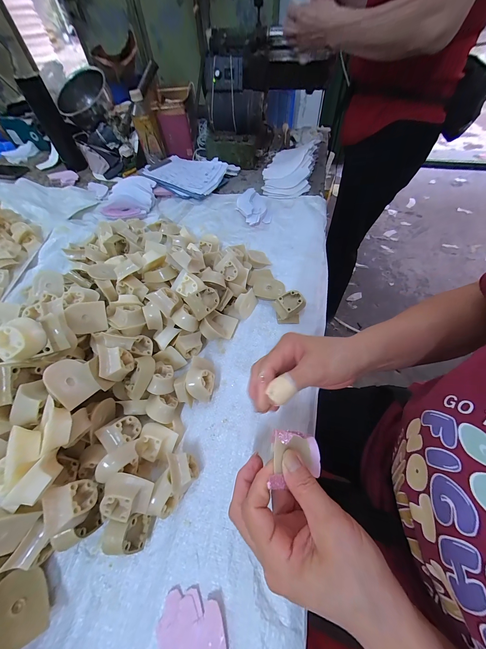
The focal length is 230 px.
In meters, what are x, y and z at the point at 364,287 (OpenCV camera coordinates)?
(0.699, -0.210, 1.340)

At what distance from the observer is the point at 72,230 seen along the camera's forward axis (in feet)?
1.726

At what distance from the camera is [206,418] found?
0.334m

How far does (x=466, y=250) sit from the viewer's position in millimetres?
1488

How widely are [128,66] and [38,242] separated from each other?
2.146 m

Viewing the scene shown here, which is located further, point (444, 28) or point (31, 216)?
point (31, 216)

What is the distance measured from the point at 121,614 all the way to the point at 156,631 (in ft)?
0.129

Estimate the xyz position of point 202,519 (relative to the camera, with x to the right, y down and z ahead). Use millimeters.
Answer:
(-47, 227, 272)

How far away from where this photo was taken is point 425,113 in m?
0.571

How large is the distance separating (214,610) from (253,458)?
0.518 ft

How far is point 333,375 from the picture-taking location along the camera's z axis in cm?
22.7

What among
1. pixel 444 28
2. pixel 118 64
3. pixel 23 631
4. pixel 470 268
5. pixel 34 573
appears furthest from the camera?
pixel 118 64

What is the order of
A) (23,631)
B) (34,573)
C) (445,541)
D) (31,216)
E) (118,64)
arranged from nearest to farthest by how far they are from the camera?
(445,541), (23,631), (34,573), (31,216), (118,64)

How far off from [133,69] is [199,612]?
280.2cm

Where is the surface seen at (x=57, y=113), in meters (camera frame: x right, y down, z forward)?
(-0.535, -0.608, 0.671)

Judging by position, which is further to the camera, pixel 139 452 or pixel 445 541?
pixel 139 452

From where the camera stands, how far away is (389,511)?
268mm

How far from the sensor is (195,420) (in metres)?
0.333

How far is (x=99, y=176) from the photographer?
2.461 ft

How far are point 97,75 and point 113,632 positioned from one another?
4.040 feet

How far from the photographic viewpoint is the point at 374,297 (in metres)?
1.319

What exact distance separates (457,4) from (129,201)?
0.694 m

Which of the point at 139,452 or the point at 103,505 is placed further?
the point at 139,452
